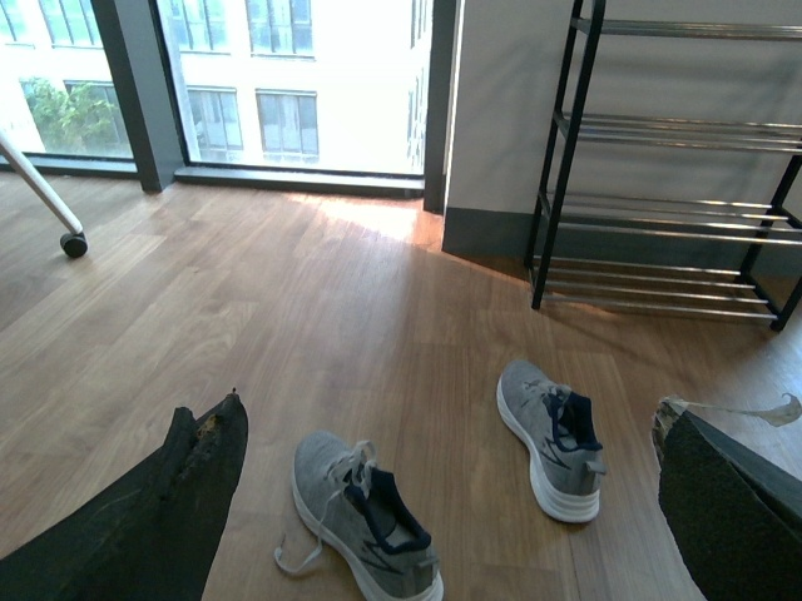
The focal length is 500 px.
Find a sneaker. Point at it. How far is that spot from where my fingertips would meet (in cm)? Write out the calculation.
Where the fingertips would meet: pixel (444, 413), depth: about 10.2 cm
Sneaker: pixel (544, 412), depth: about 67.7 cm
Ahead = object depth - fingertip depth = 67.7 - 10.2 = 57.5 cm
Right of the fingertips: about 18.6 cm
Down from the fingertips: about 12.1 cm
Distance = sqrt(ahead^2 + right^2 + down^2) = sqrt(57.5^2 + 18.6^2 + 12.1^2) = 61.6 cm
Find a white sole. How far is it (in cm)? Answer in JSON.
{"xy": [567, 507], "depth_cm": 61.6}
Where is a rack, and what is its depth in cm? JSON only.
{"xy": [770, 226], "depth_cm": 109.4}
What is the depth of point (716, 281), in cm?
113.0
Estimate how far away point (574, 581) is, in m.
0.573
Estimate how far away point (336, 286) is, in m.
1.111
